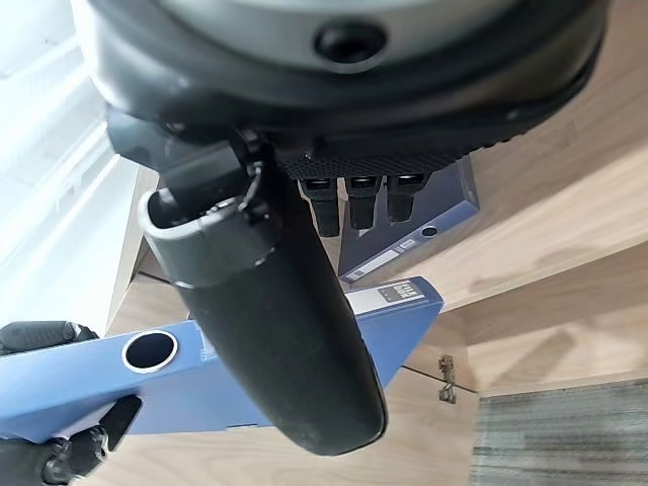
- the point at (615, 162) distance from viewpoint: 308 mm
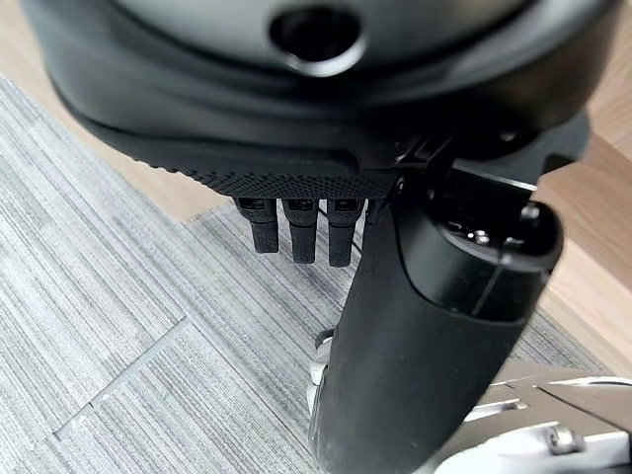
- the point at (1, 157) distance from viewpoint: 631 mm
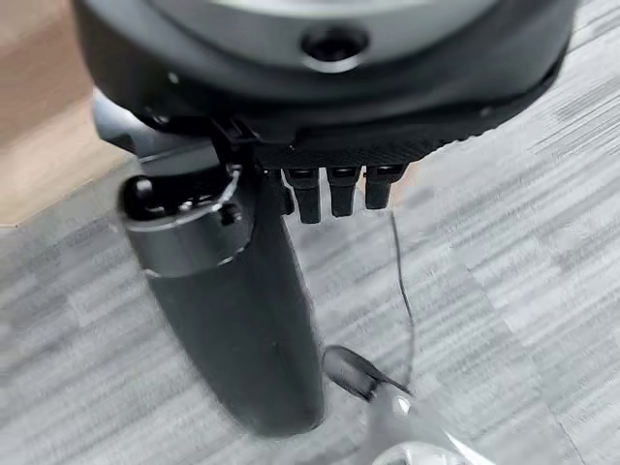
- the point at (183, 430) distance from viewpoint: 552 mm
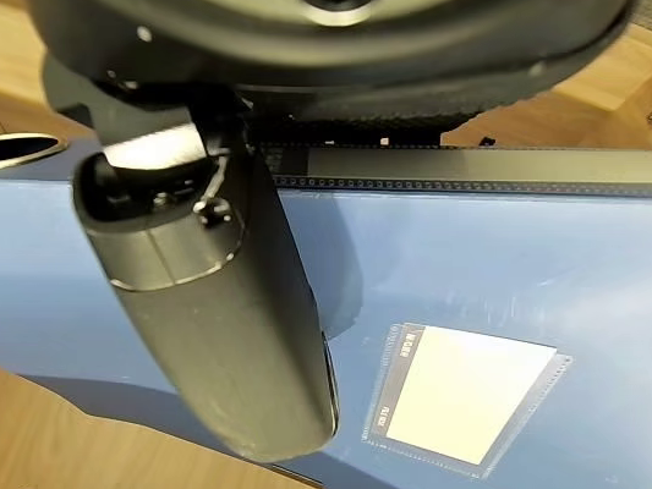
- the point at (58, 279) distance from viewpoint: 110 mm
